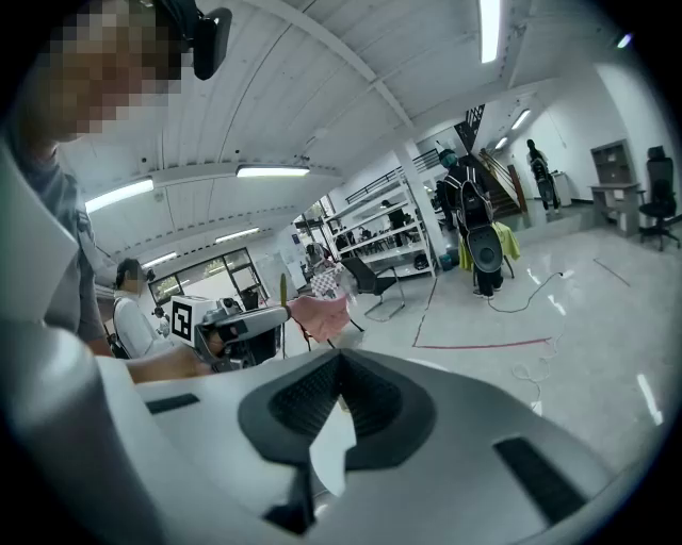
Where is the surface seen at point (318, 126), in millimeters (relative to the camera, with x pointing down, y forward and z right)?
(-1903, 1764, -338)

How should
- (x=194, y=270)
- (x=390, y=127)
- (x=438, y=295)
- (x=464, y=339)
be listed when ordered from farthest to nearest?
(x=194, y=270)
(x=390, y=127)
(x=438, y=295)
(x=464, y=339)

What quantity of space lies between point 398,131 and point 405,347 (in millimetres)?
3391

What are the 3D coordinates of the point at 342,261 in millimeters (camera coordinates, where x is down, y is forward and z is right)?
(-59, 2073, -4)

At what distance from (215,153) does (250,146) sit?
0.451 meters

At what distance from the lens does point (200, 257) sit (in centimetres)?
368.0

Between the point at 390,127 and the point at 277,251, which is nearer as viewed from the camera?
the point at 390,127

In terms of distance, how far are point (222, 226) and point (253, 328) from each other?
391.7 cm

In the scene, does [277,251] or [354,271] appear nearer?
[354,271]

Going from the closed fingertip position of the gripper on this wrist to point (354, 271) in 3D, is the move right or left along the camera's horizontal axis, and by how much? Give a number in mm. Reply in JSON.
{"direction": "right", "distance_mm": 158}

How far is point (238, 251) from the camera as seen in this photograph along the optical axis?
175.67 inches

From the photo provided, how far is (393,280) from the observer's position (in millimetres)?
2052

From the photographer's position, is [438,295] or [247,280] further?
[247,280]

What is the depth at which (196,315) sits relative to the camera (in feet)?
0.556

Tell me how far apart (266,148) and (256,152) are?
0.515 ft

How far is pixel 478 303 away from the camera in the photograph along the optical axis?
1.398 m

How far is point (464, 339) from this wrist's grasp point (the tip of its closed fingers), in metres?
1.571

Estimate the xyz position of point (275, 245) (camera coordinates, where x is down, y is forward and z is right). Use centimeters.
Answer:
(-67.7, 504.7, -222.6)

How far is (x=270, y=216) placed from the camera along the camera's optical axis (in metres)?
3.834

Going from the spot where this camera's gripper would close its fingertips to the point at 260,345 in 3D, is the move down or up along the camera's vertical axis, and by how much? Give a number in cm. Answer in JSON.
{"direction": "down", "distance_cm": 7.8}

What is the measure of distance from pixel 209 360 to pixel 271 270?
5126 millimetres

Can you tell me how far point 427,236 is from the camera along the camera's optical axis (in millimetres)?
2735

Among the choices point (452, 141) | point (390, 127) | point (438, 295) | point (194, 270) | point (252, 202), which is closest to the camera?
point (438, 295)

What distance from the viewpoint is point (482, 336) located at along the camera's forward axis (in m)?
1.025

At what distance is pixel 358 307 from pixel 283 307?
8.448ft

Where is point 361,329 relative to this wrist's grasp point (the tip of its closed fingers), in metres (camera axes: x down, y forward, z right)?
(0.748, 1.823, 0.244)

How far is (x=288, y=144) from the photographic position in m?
1.895
